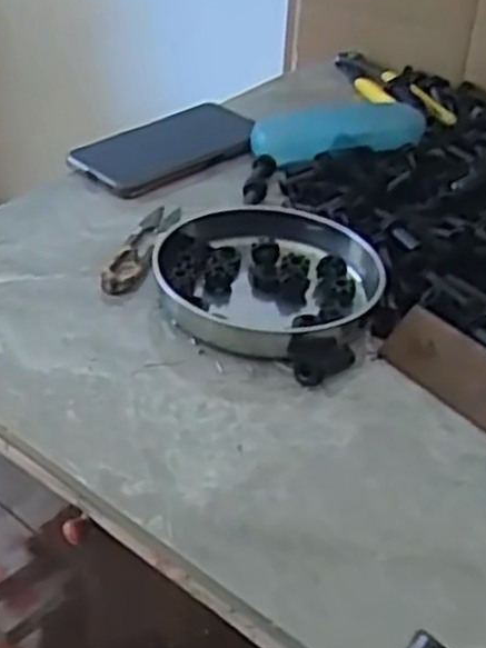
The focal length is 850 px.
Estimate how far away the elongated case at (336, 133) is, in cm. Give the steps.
Opposite edges: (249, 145), (425, 118)
Actual span across the view ≈ 15.0 cm
Apparent span = sqrt((425 - 249)^2 + (145 - 118)^2) = 178 px
Distance = focal length * actual span / apparent span = 850 * 15.0 / 178 = 71.6 cm
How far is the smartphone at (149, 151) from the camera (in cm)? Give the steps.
Opposite edges: (90, 178), (252, 120)
Actual span across the view ≈ 14.1 cm
Apparent span = sqrt((252 - 90)^2 + (178 - 120)^2) = 172 px
Distance = focal length * actual span / apparent span = 850 * 14.1 / 172 = 69.7 cm
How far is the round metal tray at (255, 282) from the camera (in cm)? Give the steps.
Opposite edges: (152, 268), (386, 286)
Actual span across the view ≈ 15.0 cm
Apparent span = sqrt((386 - 152)^2 + (286 - 268)^2) = 235 px
Distance = focal length * actual span / apparent span = 850 * 15.0 / 235 = 54.3 cm
